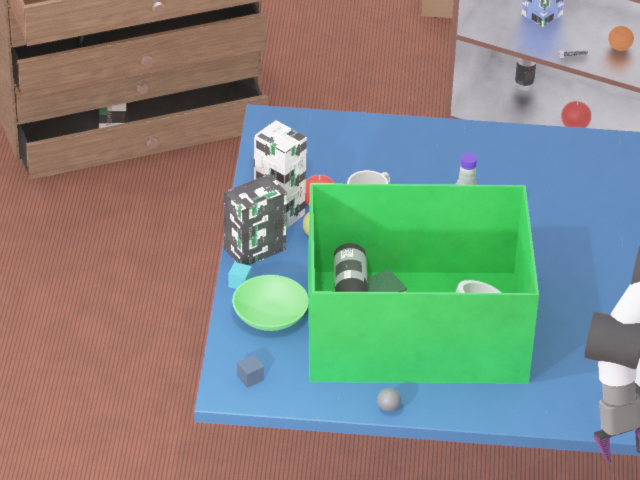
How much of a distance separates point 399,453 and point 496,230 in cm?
82.8

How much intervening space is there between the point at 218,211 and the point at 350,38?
2.566 feet

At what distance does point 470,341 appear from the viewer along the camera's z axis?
4.20m

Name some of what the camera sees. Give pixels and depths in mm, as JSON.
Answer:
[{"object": "bowl", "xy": [270, 302], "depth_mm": 4410}, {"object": "cube", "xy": [238, 275], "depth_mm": 4419}]

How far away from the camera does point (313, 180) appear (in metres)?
4.59

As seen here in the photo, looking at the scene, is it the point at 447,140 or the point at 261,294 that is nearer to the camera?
the point at 261,294

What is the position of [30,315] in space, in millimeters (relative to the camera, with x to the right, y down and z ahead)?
(-665, 173, 5369)

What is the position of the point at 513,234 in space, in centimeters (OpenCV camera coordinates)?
(36.6, -1.0, 442.3)

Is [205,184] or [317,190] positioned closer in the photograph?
[317,190]

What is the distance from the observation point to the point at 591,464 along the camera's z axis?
5060 millimetres

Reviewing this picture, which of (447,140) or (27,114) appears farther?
(27,114)

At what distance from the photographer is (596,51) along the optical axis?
572.8 centimetres

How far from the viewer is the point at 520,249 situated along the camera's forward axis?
4.38 meters

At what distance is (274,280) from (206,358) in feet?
0.73

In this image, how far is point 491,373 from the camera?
4251 millimetres

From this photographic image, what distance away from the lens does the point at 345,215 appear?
14.389ft

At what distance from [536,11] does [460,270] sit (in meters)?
1.47

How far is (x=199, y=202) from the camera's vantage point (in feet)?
18.64
